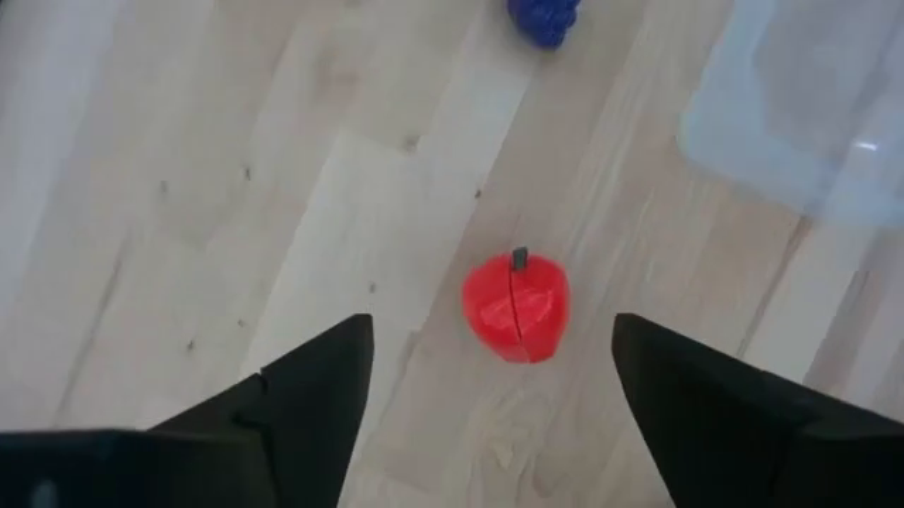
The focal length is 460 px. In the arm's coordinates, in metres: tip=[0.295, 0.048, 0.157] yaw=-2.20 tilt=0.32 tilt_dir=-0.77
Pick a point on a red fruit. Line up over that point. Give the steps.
Red fruit: pixel (516, 297)
Going straight down, the gripper lands at: (464, 285)
Gap right in the image ~ 0.025 m
Gap up in the image ~ -0.005 m
Image right, in the arm's axes = (cos(yaw), sin(yaw)) = (cos(-2.20), sin(-2.20)) = (-0.589, -0.808)
Image up, in the arm's axes = (-sin(yaw), cos(yaw)) = (0.808, -0.589)
Move = gap right * image right + gap up * image up = 0.025 * (-0.589, -0.808) + (-0.005) * (0.808, -0.589) = (-0.019, -0.017) m
Goal = tip + move = (0.295, 0.048) + (-0.019, -0.017) = (0.276, 0.031) m
Length of the move = sqrt((-0.019)**2 + (-0.017)**2) = 0.025 m
Lined up already (within 0.02 m)? 0.025 >= 0.02, so no
